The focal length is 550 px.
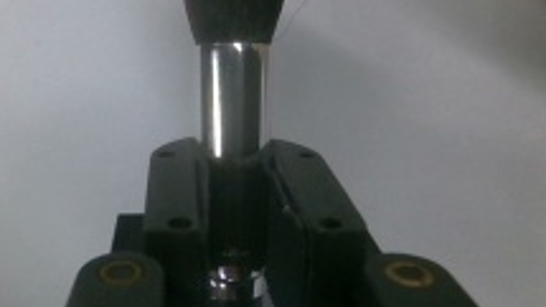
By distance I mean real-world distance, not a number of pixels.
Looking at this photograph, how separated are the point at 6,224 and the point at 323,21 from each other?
0.320 feet

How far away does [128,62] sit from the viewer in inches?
5.54

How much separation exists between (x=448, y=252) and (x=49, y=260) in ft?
0.318

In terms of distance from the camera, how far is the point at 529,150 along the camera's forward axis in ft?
0.445

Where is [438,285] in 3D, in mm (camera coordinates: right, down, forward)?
(19, 16, 70)

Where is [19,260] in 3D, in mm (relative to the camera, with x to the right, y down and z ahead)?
(-66, 28, 136)

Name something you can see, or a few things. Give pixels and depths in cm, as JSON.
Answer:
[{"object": "makeup brush", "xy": [229, 1], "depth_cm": 7.7}]

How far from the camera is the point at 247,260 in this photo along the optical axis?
0.280 feet

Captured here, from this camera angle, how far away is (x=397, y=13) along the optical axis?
0.140 metres

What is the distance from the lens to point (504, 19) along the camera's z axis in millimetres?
139

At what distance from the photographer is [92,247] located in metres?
0.136

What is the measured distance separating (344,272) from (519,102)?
0.277ft

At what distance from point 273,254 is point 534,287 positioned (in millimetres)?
77

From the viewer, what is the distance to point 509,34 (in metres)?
0.139

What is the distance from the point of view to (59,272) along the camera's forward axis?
0.445 ft

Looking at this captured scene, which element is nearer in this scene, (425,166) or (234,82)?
(234,82)

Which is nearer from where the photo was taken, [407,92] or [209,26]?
[209,26]
